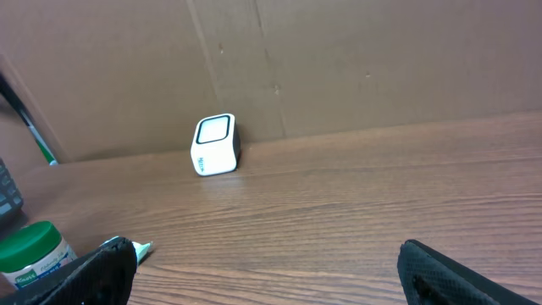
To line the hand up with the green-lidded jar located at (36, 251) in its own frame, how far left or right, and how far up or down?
It's 28.2 cm to the left and 17.6 cm down in the gripper's frame.

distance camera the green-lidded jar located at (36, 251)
Around 32.9 cm.

